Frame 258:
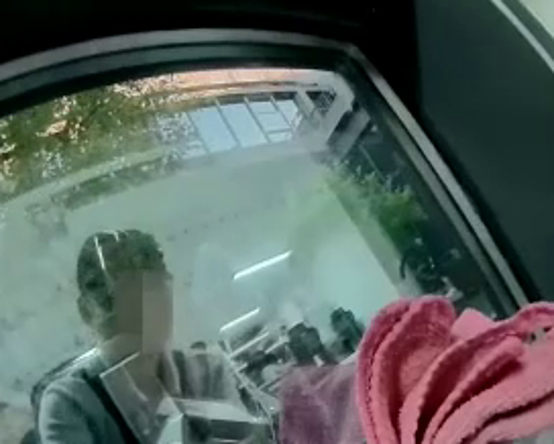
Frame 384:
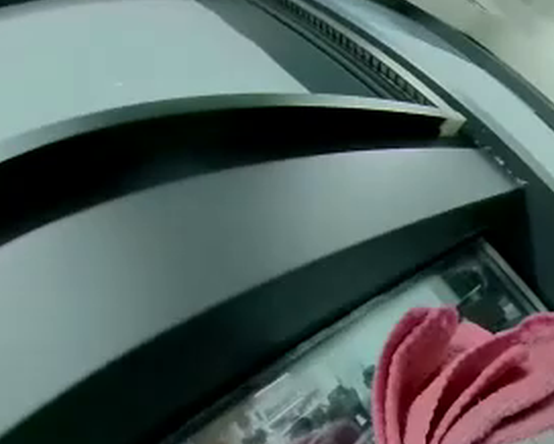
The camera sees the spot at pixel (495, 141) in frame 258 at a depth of 17 cm.
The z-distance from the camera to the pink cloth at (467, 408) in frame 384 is 7 cm.
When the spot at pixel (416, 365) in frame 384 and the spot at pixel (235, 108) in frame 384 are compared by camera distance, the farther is the spot at pixel (235, 108) in frame 384.
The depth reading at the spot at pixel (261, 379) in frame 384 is 17 cm.
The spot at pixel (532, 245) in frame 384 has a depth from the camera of 25 cm.
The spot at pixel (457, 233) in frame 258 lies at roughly 20 cm from the camera.
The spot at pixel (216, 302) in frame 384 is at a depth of 10 cm.
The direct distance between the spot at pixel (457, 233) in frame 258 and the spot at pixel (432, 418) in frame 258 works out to 16 cm.
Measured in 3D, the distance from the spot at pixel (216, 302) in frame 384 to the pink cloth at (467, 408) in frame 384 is 9 cm.
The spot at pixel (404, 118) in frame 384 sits 24 cm from the camera.
